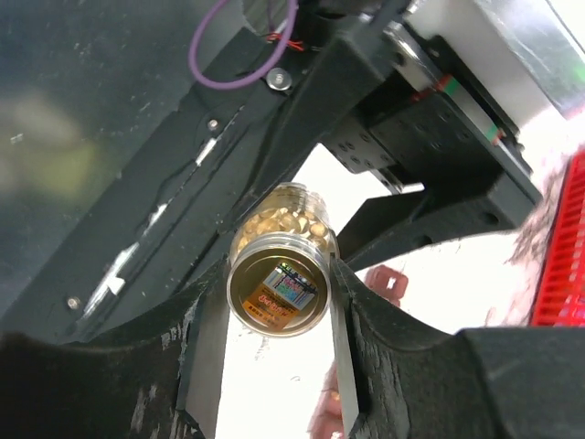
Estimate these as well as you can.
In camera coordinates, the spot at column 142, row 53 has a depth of 42.0 centimetres.
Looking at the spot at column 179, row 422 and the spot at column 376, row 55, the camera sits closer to the spot at column 179, row 422.
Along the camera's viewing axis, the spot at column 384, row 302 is 9.7 centimetres out.
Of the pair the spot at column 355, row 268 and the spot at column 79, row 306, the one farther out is the spot at column 79, row 306.
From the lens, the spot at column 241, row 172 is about 41.9 centimetres away.
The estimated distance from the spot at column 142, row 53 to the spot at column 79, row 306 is 29.3 centimetres.
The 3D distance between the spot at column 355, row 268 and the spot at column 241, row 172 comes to 26.8 centimetres.
